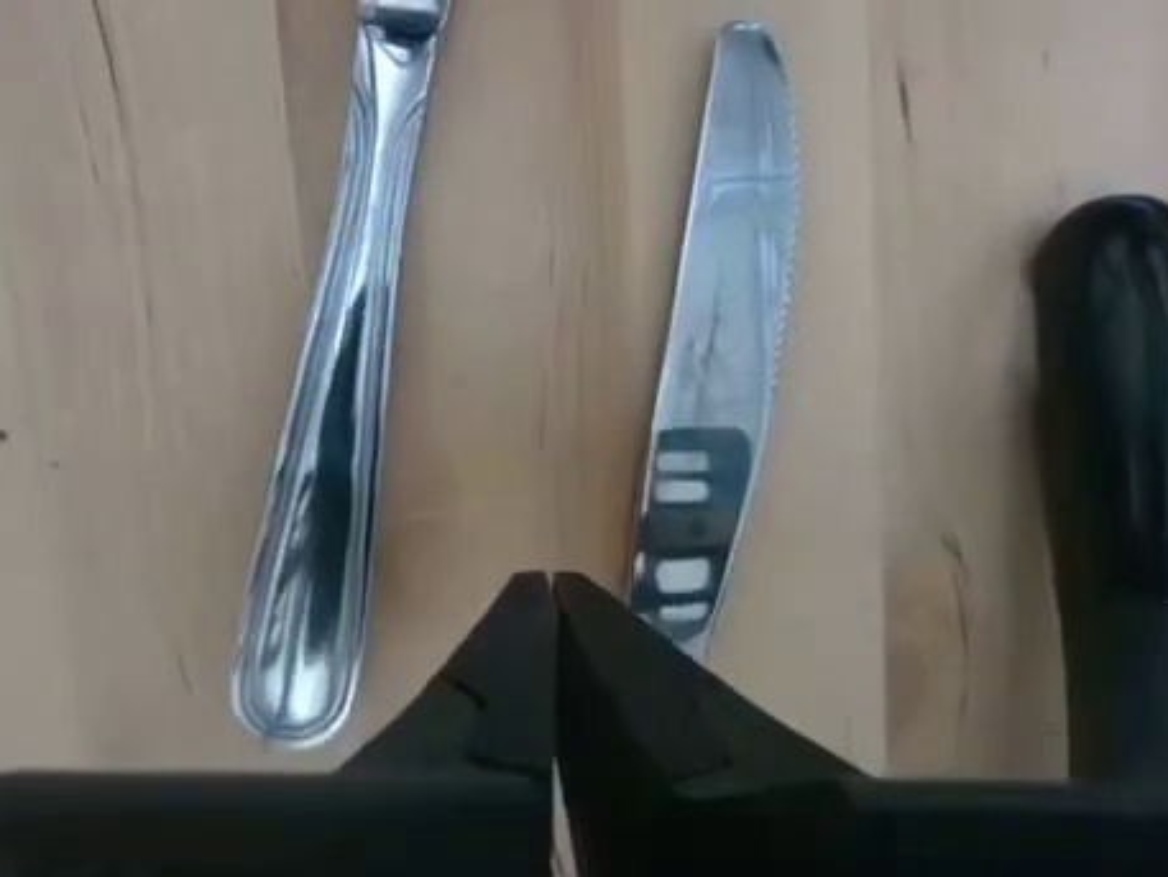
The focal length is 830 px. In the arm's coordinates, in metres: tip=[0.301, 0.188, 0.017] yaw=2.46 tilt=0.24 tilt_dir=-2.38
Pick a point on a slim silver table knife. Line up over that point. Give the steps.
Slim silver table knife: pixel (711, 410)
Where the gripper would land: (542, 563)
Gap right in the image: about 0.026 m
Gap up in the image: about 0.025 m
Image right, in the arm's axes = (cos(yaw), sin(yaw)) = (cos(2.46), sin(2.46)) = (-0.777, 0.630)
Image up, in the arm's axes = (-sin(yaw), cos(yaw)) = (-0.630, -0.777)
Move = gap right * image right + gap up * image up = 0.026 * (-0.777, 0.630) + 0.025 * (-0.630, -0.777) = (-0.036, -0.003) m
Goal = tip + move = (0.301, 0.188) + (-0.036, -0.003) = (0.265, 0.185) m
Distance to move = sqrt((-0.036)^2 + (-0.003)^2) = 0.036 m
Lined up to begin with (within 0.02 m)? 0.036 >= 0.02, so no
